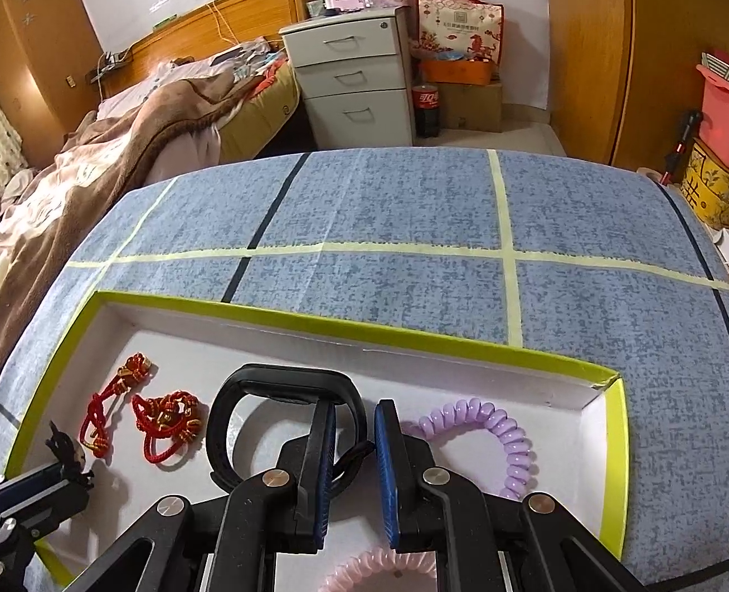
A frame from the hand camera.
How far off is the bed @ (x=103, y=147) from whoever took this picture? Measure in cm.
89.9
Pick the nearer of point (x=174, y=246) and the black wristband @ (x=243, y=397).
black wristband @ (x=243, y=397)
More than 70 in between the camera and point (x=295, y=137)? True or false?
False
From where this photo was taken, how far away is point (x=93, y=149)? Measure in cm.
92.9
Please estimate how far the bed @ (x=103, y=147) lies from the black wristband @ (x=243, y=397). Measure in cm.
131.7
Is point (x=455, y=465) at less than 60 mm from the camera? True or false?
False
